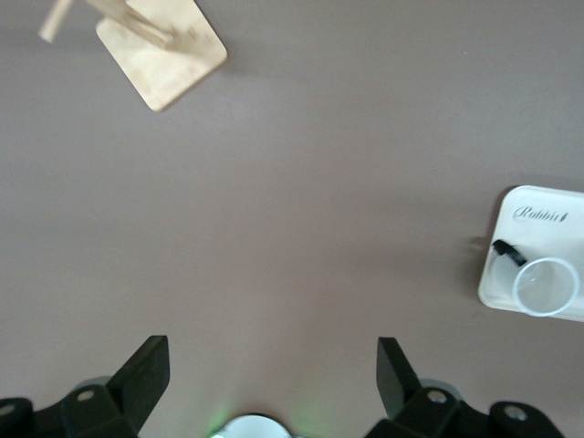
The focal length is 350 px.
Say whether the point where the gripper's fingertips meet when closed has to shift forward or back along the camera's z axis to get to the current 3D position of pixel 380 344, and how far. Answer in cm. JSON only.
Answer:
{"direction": "back", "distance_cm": 2.0}

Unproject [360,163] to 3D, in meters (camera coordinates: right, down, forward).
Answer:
(0.111, -0.100, 0.599)

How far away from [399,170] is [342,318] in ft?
0.943

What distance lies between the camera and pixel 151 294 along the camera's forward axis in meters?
0.671

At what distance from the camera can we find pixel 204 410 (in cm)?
72.0

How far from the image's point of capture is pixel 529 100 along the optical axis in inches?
22.14

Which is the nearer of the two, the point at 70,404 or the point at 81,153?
the point at 70,404

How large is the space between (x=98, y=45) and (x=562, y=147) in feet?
2.574

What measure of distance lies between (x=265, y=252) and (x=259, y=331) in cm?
15.9

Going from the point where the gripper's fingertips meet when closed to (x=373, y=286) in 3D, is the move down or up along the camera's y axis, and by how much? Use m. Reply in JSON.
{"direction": "down", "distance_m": 0.054}

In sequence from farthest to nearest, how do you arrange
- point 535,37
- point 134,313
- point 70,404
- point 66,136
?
point 134,313
point 66,136
point 535,37
point 70,404

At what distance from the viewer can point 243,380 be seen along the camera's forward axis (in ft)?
2.296

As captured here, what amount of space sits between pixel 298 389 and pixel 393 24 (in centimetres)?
67.4

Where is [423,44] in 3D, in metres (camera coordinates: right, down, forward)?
(0.203, -0.282, 0.554)

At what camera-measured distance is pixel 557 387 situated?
2.185 feet

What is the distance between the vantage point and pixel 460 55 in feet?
1.817

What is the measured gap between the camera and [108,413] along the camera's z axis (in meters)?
0.098

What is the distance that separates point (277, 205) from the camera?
62.2 centimetres

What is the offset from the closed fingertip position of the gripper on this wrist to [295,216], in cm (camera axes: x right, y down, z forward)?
(1.1, -7.3, 46.0)

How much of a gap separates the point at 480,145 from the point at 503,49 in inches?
5.84

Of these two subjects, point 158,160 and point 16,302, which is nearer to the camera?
point 158,160

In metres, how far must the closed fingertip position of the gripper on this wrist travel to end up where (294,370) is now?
0.571

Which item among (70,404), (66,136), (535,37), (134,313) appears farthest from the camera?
(134,313)

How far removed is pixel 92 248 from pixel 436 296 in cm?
64.3

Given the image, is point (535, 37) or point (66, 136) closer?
point (535, 37)

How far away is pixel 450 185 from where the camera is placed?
598 mm

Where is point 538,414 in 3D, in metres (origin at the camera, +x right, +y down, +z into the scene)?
(0.066, 0.052, 0.095)
